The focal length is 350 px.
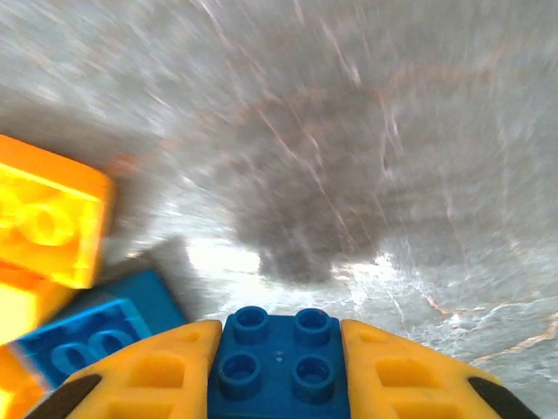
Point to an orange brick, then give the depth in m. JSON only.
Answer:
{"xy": [43, 223], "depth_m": 0.105}

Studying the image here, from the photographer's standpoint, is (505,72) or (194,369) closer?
(194,369)

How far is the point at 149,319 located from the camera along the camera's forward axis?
0.113 meters

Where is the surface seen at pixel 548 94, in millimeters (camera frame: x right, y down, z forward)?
(76, -33, 96)

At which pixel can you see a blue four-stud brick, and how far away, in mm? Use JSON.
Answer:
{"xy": [278, 365], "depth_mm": 79}

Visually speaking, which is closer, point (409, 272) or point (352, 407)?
point (352, 407)

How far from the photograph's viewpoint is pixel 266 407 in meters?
0.069

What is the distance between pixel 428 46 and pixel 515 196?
5.3cm

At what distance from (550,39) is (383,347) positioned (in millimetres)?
93

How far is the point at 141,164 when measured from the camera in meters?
0.116

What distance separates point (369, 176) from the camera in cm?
11.0

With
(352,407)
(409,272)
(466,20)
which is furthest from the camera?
(409,272)

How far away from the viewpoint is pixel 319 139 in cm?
10.7

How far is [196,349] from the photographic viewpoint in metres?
0.074

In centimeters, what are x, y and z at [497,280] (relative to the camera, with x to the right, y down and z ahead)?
(7.4, 2.4, 11.6)

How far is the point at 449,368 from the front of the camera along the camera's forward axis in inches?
2.60

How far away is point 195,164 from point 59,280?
0.054 meters

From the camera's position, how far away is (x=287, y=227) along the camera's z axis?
0.118 meters

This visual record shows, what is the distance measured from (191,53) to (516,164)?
103mm
